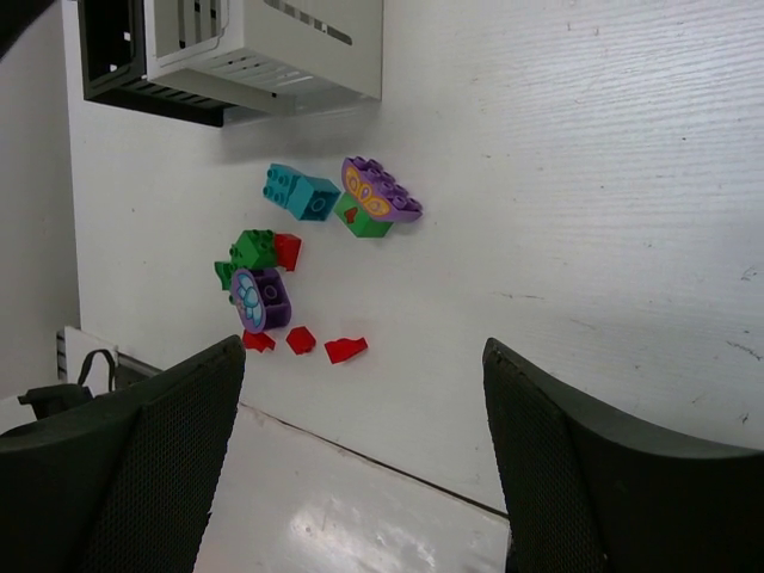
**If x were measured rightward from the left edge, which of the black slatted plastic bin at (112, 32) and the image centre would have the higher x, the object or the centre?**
the centre

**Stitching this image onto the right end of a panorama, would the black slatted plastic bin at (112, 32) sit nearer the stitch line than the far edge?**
yes

